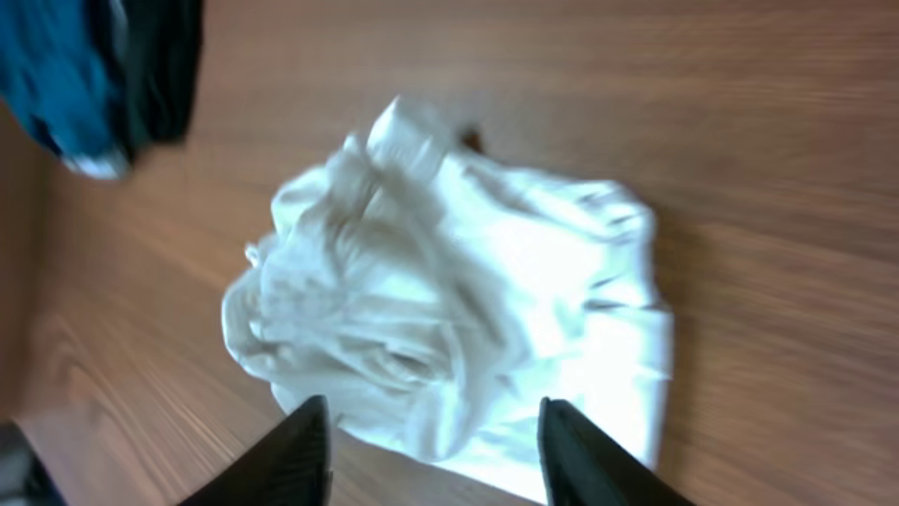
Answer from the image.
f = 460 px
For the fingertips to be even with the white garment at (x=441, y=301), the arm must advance 125 mm.
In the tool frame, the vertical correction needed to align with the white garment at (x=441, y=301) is 46 mm down.
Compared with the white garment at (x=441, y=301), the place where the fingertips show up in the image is lower.
